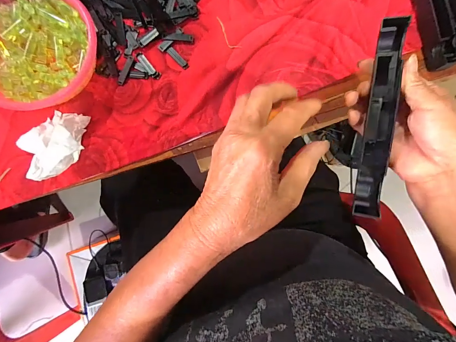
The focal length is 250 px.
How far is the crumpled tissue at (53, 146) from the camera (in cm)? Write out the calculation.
Endpoints: (30, 164), (90, 120)
Physical size ≈ 9.8 cm
Size in the image = √((90 − 30)² + (164 − 120)²) = 74 px
Depth = focal length × physical size / size in the image = 250 × 9.8 / 74 = 33.1 cm
